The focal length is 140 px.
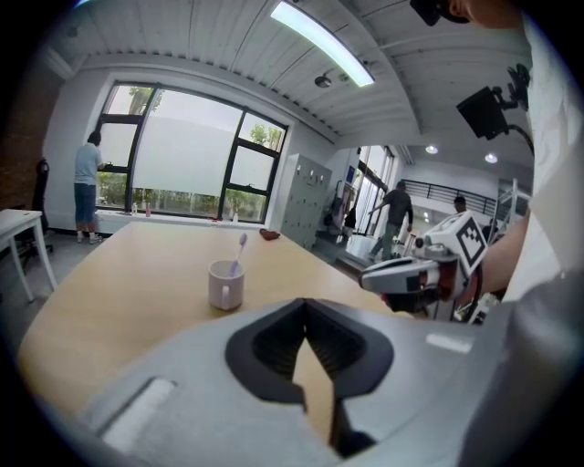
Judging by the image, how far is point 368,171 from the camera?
4.28 meters

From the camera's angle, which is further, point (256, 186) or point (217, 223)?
point (256, 186)

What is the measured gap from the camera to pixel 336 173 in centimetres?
316.8

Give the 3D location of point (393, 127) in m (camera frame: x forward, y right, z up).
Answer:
(1.736, 1.689, 1.829)

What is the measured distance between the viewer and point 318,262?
68.0 centimetres

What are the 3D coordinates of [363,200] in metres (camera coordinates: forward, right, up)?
(4.686, 2.468, 1.183)

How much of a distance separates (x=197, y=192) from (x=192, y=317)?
243.9 cm

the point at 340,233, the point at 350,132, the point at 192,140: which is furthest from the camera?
the point at 340,233

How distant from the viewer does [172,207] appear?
1801 mm

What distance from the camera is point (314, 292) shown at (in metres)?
0.42

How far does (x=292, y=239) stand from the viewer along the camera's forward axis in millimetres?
2546

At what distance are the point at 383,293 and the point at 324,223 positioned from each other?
10.599ft

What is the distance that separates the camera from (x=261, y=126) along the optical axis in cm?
218.0

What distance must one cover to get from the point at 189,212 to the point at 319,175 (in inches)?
95.44

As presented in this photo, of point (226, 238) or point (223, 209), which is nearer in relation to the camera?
point (226, 238)

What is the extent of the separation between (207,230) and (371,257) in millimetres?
2969

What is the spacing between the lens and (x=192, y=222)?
1.85 metres

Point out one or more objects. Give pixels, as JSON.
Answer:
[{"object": "toothbrush", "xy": [240, 252]}]
